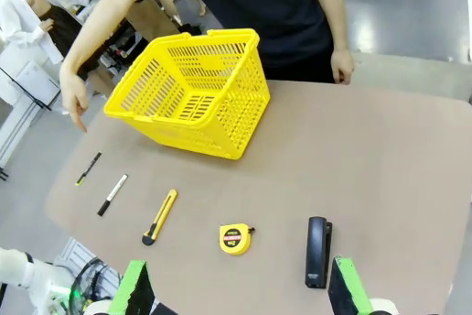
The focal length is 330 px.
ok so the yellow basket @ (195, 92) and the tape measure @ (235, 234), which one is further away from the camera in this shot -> the yellow basket
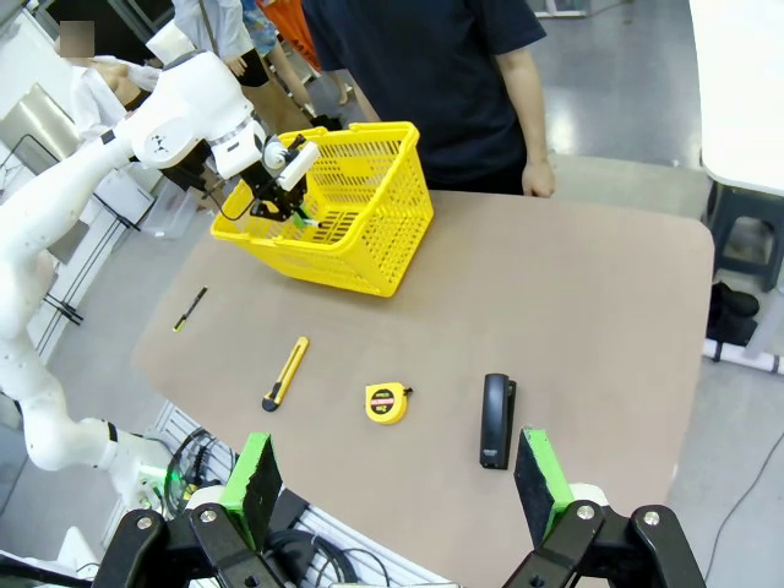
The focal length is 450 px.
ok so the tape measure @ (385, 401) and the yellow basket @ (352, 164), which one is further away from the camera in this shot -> the yellow basket
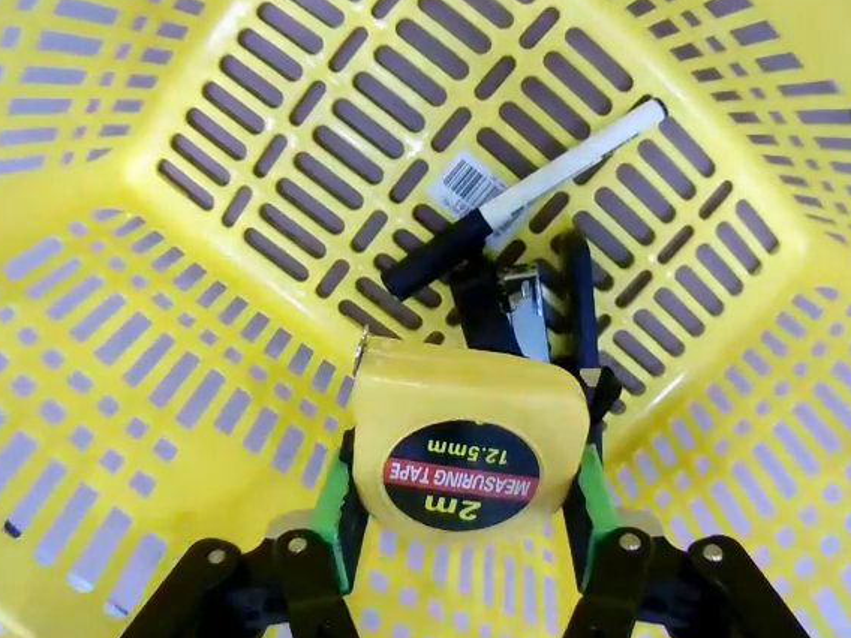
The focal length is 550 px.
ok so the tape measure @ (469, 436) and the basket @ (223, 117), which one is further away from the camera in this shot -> the basket
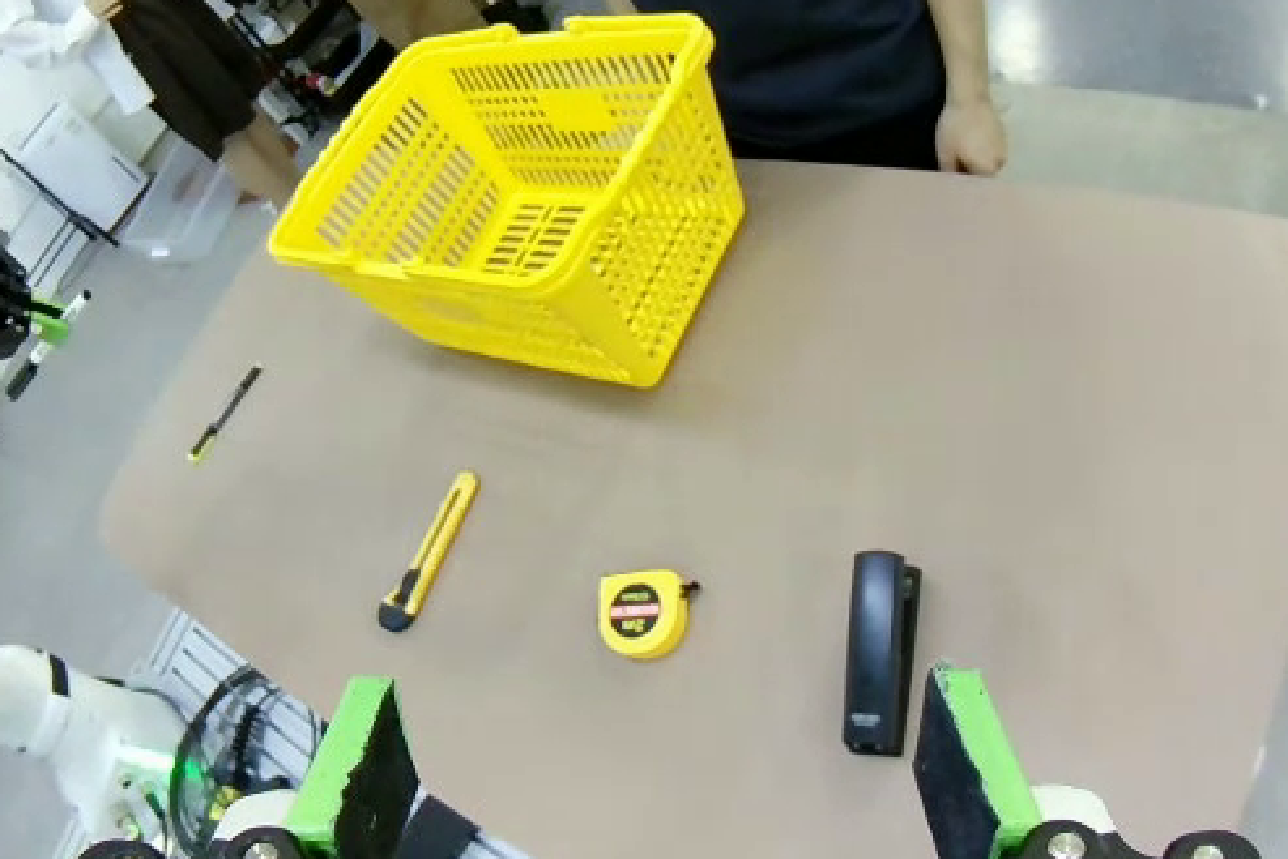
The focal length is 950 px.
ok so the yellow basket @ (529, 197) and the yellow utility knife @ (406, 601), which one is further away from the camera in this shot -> the yellow basket
